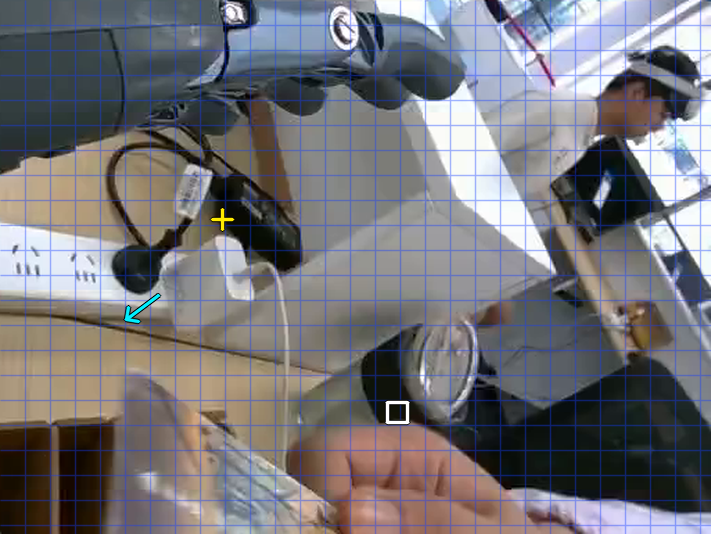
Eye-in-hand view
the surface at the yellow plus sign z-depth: 635 millimeters.
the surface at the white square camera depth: 548 millimeters.
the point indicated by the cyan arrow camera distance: 472 millimeters.
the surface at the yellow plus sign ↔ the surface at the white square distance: 269 millimeters.
